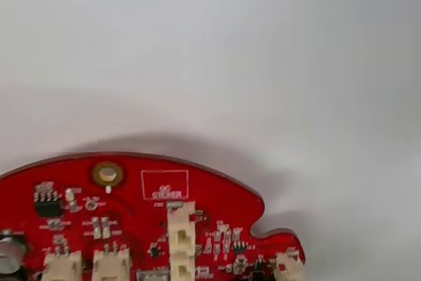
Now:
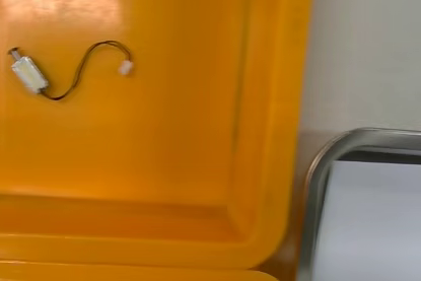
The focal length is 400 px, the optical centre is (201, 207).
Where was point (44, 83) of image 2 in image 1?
out of view
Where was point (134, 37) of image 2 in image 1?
out of view
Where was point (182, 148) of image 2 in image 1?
out of view
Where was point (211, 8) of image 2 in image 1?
out of view
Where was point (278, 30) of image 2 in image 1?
out of view
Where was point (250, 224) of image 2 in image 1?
out of view
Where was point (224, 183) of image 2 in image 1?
out of view
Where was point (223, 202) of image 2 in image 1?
out of view
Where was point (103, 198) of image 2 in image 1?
out of view
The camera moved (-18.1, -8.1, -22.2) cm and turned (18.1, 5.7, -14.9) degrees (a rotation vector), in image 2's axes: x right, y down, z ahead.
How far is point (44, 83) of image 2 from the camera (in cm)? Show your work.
In image 1: out of view, so can't triangulate
Depth: about 24.3 cm
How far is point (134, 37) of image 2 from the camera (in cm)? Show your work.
In image 1: out of view, so can't triangulate
Depth: about 25.0 cm
